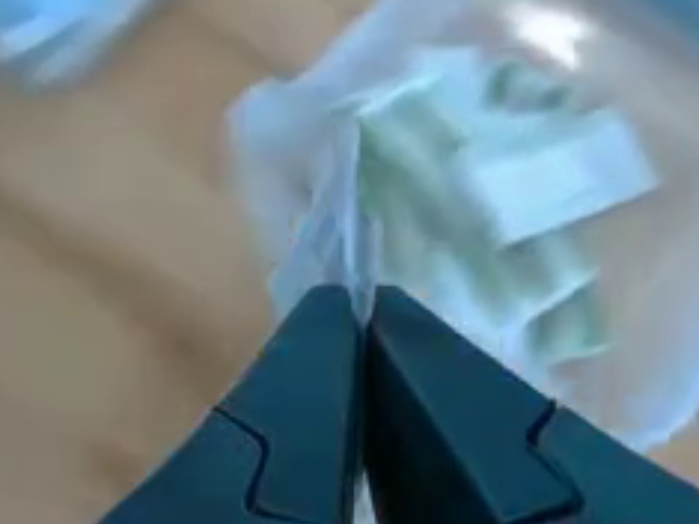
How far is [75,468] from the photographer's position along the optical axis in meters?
0.29

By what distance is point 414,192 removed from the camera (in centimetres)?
32.0

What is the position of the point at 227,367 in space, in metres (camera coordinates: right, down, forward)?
(-0.039, 0.033, 0.308)

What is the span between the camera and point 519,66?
0.36m

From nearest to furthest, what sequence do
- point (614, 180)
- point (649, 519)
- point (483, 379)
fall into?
point (649, 519) → point (483, 379) → point (614, 180)

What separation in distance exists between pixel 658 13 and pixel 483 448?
34.1 cm

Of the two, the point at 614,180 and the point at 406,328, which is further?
the point at 614,180

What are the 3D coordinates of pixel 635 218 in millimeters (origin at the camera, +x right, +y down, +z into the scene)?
(103, -16, 357)

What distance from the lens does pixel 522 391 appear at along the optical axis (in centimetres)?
8.1

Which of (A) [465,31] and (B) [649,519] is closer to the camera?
(B) [649,519]

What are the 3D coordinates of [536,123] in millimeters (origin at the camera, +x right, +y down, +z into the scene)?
(66, -49, 344)

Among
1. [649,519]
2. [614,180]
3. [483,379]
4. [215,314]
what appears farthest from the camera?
[614,180]

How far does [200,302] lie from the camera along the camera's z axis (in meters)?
0.32

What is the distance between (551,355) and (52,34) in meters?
0.19

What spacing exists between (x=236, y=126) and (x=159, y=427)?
0.11m

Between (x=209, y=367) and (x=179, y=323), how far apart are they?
0.02 metres

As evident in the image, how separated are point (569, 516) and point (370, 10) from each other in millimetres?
330

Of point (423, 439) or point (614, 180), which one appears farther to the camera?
point (614, 180)

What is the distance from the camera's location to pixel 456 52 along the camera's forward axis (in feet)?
1.17

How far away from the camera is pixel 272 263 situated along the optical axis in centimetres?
32.2

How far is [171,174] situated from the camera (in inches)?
12.96

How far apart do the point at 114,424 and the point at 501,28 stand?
0.21 meters

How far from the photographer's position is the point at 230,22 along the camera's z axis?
35.8 centimetres
